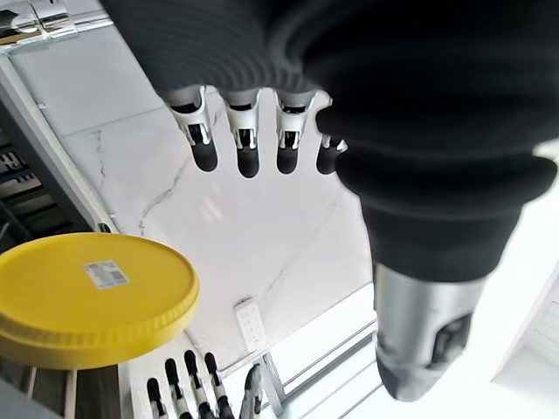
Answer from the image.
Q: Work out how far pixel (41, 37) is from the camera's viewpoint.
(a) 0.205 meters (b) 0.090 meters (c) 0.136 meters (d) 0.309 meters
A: d
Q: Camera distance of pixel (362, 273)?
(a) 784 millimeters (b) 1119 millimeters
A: b
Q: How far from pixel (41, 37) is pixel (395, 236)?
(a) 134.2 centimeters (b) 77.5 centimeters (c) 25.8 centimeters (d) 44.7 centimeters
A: d
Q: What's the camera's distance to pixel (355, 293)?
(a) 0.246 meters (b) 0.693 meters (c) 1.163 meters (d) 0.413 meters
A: c
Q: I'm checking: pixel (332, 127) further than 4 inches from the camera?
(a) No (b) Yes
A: a
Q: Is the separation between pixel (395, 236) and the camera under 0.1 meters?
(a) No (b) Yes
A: b
